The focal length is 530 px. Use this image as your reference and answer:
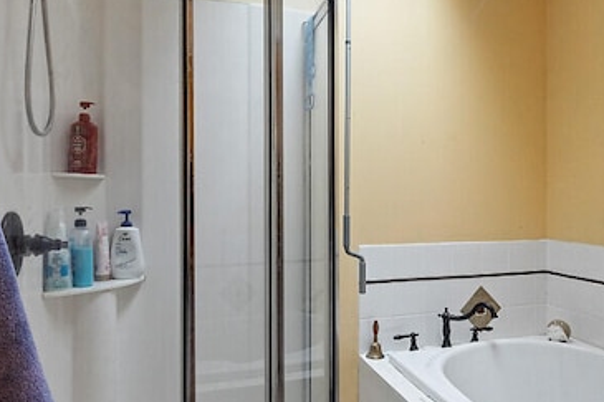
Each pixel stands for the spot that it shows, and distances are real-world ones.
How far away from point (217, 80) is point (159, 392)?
0.82m

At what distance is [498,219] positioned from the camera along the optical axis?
88.2 inches

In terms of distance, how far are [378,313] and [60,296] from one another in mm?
1153

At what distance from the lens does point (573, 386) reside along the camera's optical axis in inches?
75.0

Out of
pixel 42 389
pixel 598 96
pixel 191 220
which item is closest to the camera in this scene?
pixel 42 389

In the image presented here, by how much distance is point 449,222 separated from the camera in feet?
7.17

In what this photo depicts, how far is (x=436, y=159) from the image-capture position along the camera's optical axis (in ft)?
7.13

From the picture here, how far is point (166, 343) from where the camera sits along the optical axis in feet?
4.60

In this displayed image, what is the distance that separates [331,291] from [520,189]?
3.39ft

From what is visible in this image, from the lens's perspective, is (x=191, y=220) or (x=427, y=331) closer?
(x=191, y=220)

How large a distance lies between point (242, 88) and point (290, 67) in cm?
22

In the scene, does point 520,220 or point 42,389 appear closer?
point 42,389

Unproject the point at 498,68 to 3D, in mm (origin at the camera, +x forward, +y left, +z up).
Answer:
(2228, -871, 585)

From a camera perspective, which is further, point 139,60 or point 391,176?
point 391,176

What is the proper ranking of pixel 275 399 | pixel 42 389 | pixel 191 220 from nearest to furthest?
pixel 42 389 < pixel 191 220 < pixel 275 399

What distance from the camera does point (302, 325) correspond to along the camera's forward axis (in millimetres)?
1710

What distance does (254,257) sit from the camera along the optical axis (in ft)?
5.10

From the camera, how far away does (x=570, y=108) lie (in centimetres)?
213

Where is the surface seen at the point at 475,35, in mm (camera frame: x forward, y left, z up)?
(2199, -755, 719)

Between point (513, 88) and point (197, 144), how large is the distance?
1553 mm

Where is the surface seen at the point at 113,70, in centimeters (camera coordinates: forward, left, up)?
(139, 46, 33)

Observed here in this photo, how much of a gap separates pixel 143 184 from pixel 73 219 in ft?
0.57

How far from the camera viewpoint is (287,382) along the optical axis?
1.64 meters
